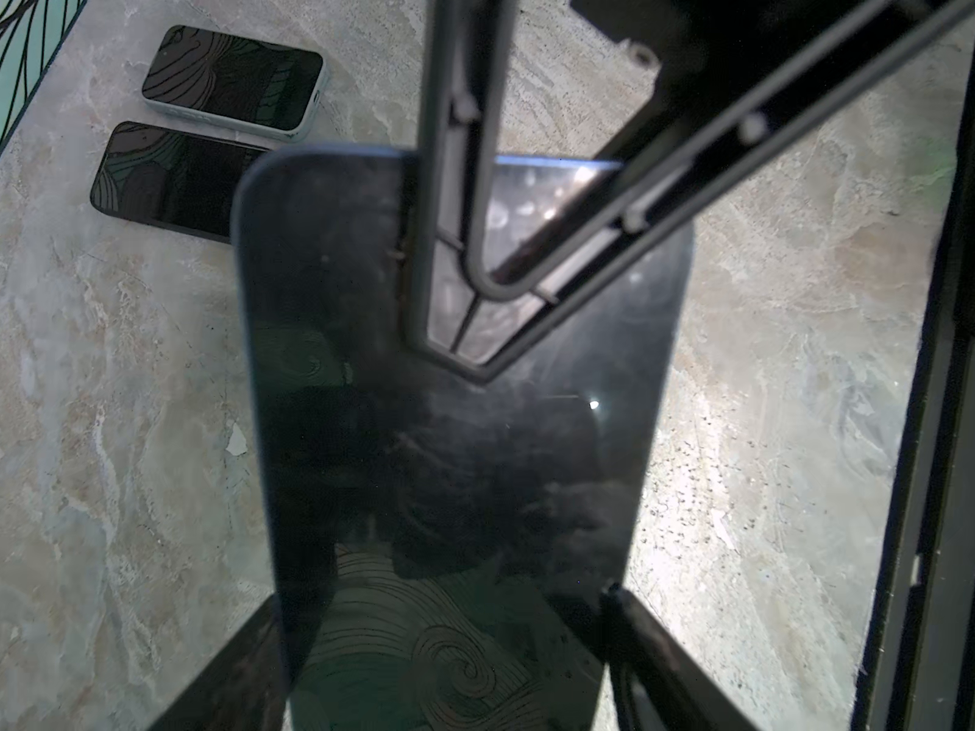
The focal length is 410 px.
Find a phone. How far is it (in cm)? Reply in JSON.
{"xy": [246, 84], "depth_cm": 33.1}
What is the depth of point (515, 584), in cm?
8.0
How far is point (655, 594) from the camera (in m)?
0.24
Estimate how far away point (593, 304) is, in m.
0.07
